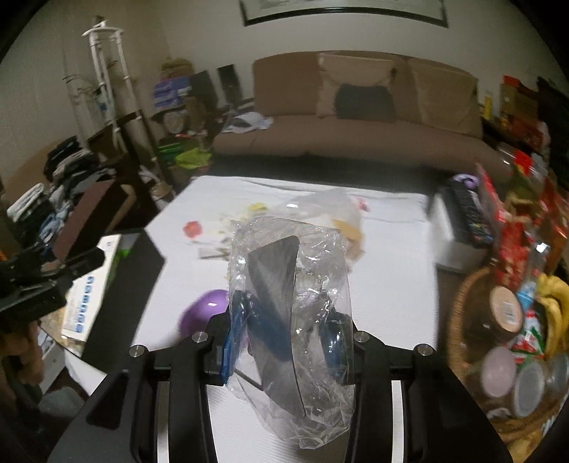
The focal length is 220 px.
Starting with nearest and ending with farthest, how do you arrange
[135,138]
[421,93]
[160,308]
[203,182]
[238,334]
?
[238,334], [160,308], [203,182], [421,93], [135,138]

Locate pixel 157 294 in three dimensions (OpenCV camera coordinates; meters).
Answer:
(-0.287, 0.135, 0.447)

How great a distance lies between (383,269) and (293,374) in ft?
1.283

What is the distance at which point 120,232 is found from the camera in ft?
1.530

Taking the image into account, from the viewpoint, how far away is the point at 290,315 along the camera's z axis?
81 millimetres

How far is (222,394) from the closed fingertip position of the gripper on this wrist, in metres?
0.277

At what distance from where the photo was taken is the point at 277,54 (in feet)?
4.191

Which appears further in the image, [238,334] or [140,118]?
[140,118]

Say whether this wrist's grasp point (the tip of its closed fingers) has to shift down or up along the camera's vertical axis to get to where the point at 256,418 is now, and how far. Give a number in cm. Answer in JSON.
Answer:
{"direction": "down", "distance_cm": 23.5}

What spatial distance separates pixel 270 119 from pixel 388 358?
4.880 ft

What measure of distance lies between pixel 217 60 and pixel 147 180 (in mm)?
1276

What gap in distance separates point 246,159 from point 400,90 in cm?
115.1

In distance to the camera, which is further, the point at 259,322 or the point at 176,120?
the point at 176,120

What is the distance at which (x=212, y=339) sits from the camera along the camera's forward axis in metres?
0.078

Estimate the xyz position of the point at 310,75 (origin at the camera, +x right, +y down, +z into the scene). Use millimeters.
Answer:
(223, -1143, 1241)

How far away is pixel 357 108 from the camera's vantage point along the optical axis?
114.5 centimetres

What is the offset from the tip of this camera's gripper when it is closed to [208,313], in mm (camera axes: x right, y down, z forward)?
(-136, 110, 257)

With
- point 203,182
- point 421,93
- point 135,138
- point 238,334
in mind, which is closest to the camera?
point 238,334

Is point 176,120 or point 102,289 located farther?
point 176,120

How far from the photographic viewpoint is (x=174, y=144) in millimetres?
1621

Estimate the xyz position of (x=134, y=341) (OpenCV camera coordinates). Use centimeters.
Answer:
(-30.8, 22.3, 35.4)

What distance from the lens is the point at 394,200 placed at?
52.4 centimetres

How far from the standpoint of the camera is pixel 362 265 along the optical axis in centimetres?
42.1

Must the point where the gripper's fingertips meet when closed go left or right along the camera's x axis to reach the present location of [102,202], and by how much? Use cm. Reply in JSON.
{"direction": "left", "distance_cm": 16.5}

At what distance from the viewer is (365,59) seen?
3.373ft

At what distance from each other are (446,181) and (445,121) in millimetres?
1115

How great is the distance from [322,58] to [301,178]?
923mm
